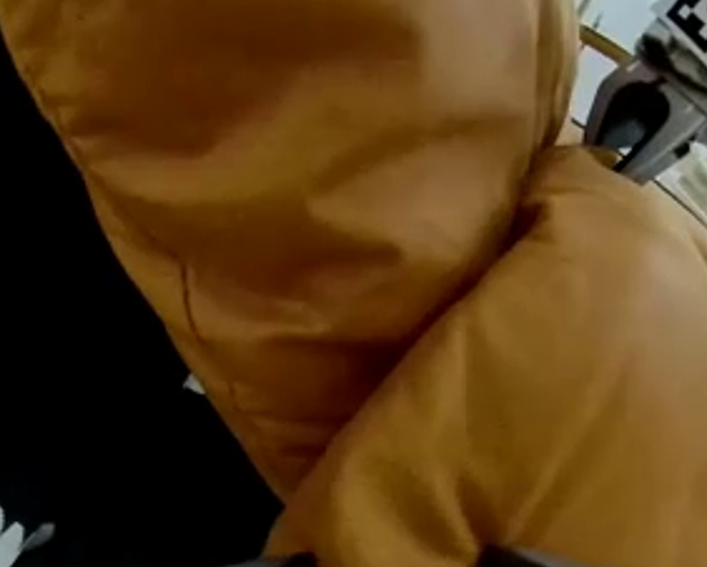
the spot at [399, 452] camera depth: 4 inches.
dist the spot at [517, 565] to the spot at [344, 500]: 2 inches.
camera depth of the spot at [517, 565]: 2 inches.
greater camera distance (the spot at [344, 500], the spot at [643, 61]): The spot at [643, 61].
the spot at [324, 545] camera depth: 3 inches.
